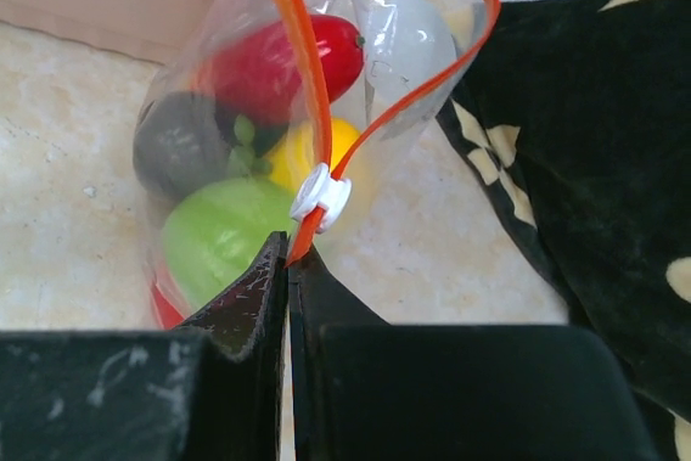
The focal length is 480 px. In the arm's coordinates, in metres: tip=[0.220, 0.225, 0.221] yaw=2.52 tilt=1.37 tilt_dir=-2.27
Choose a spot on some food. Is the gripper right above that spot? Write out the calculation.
Food: pixel (213, 235)
Going straight down, the gripper lands at: (289, 237)
Error right in the picture: about -0.015 m
Error up in the picture: about 0.013 m
Picture right, in the arm's axes = (cos(yaw), sin(yaw)) = (cos(2.52), sin(2.52)) = (-0.813, 0.582)
Picture up, in the arm's axes = (-sin(yaw), cos(yaw)) = (-0.582, -0.813)
Move = error right * picture right + error up * picture up = -0.015 * (-0.813, 0.582) + 0.013 * (-0.582, -0.813) = (0.005, -0.019) m
Target = tip + move = (0.220, 0.225) + (0.005, -0.019) = (0.225, 0.206) m
Length of the move = sqrt(0.005^2 + (-0.019)^2) = 0.01965 m
Lined up (within 0.02 m)? 0.01965 < 0.02, so yes
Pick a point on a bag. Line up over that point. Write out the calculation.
Bag: pixel (338, 38)
Going straight down, the gripper lands at: (289, 237)
Error right in the picture: about 0.038 m
Error up in the picture: about 0.126 m
Picture right, in the arm's axes = (cos(yaw), sin(yaw)) = (cos(2.52), sin(2.52)) = (-0.813, 0.582)
Picture up, in the arm's axes = (-sin(yaw), cos(yaw)) = (-0.582, -0.813)
Move = error right * picture right + error up * picture up = 0.038 * (-0.813, 0.582) + 0.126 * (-0.582, -0.813) = (-0.104, -0.080) m
Target = tip + move = (0.220, 0.225) + (-0.104, -0.080) = (0.116, 0.145) m
Length of the move = sqrt((-0.104)^2 + (-0.080)^2) = 0.131 m
Lined up before moving (within 0.02 m)? 0.131 >= 0.02, so no
